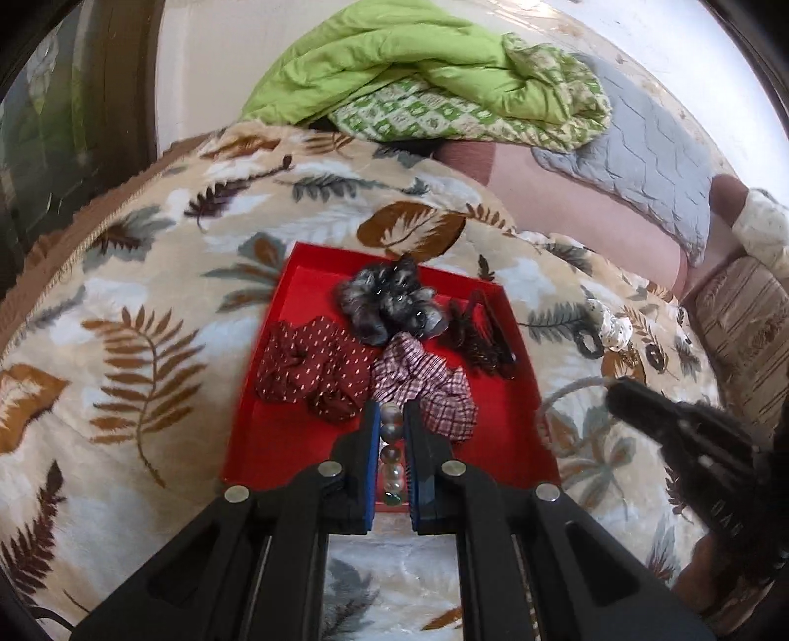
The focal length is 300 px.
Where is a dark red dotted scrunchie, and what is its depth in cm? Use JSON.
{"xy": [313, 365], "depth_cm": 20.7}
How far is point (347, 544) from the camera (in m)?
0.157
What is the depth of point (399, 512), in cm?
18.2
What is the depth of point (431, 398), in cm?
21.8
